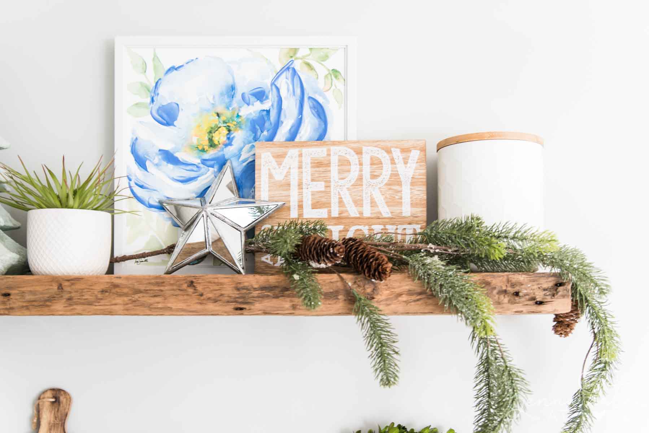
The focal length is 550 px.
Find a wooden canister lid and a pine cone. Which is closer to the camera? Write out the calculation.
Wooden canister lid: pixel (489, 137), depth ≈ 65.0 cm
Pine cone: pixel (321, 251), depth ≈ 58.7 cm
Compare the depths: 58.7 < 65.0
Answer: pine cone
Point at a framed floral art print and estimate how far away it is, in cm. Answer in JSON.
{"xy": [215, 120], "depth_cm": 73.4}
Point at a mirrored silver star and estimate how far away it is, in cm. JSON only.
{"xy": [216, 223], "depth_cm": 66.6}
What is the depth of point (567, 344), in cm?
73.5
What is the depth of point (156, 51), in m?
0.737
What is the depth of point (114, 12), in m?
0.755
